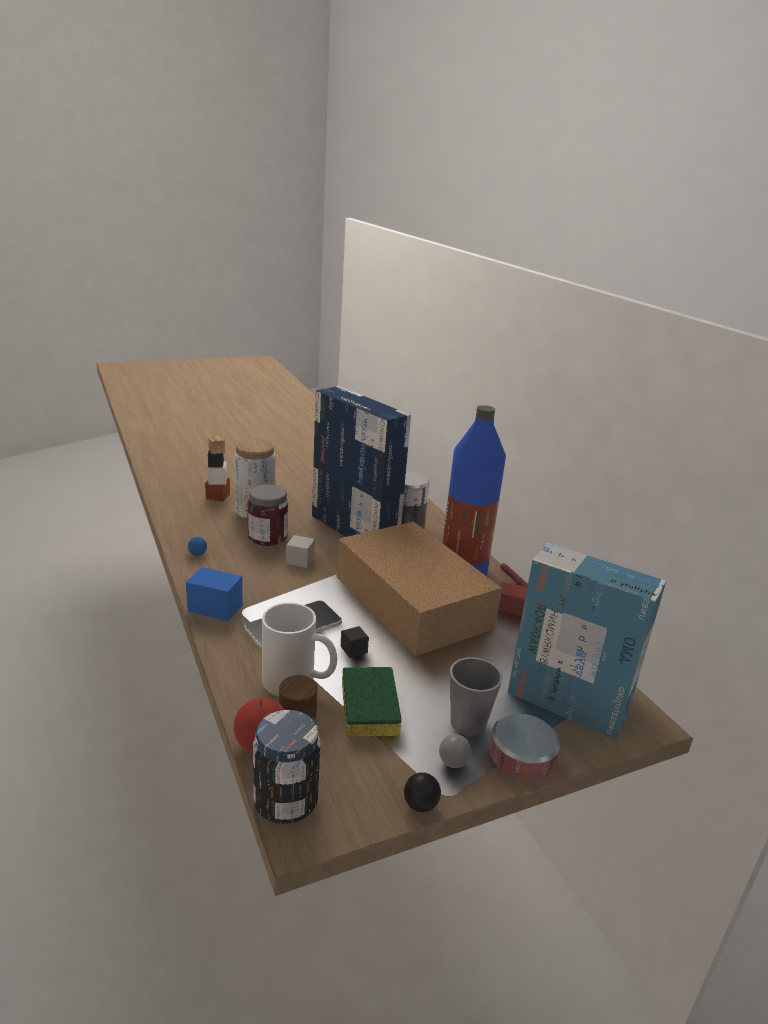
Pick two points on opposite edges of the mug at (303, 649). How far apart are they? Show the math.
True size ≈ 9.8 cm
Edge pixels: (262, 649), (335, 649)
Apparent size = 335 - 262 = 73 px
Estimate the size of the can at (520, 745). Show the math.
True size ≈ 8.1 cm
Edge pixels: (491, 738), (557, 754)
Apparent size = √((557 - 491)² + (754 - 738)²) = 68 px
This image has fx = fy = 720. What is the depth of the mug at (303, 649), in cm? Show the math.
Distance from the camera = focal length · true size / apparent size = 720 · 9.8 / 73 = 96.7 cm
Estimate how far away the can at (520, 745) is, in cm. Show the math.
Distance from the camera = focal length · true size / apparent size = 720 · 8.1 / 68 = 85.8 cm
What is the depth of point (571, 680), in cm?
96.5
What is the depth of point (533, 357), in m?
1.62
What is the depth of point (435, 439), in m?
2.09
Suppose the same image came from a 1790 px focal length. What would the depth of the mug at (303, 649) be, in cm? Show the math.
Distance from the camera = focal length · true size / apparent size = 1790 · 9.8 / 73 = 240.3 cm
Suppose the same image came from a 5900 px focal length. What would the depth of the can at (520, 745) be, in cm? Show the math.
Distance from the camera = focal length · true size / apparent size = 5900 · 8.1 / 68 = 702.8 cm
